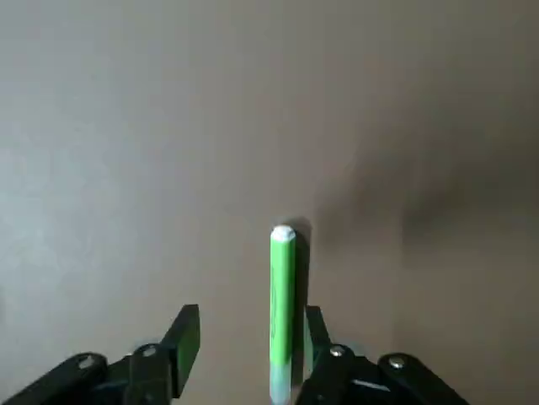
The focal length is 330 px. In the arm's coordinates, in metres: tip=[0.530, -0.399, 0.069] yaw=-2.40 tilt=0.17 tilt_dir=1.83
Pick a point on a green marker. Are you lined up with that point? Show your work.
Green marker: at (283, 304)
Going straight down, the gripper lands at: (265, 262)
Offset right in the image ≈ 0.012 m
Offset up in the image ≈ -0.025 m
Image right, in the arm's axes = (cos(yaw), sin(yaw)) = (cos(-2.40), sin(-2.40)) = (-0.737, -0.675)
Image up, in the arm's axes = (-sin(yaw), cos(yaw)) = (0.675, -0.737)
Move = offset right × image right + offset up × image up = 0.012 × (-0.737, -0.675) + (-0.025) × (0.675, -0.737) = (-0.026, 0.010) m
Target = tip + move = (0.530, -0.399) + (-0.026, 0.010) = (0.504, -0.389) m
Distance to move = √((-0.026)² + 0.010²) = 0.028 m
Lined up (within 0.02 m)? 0.028 ≥ 0.02, so no
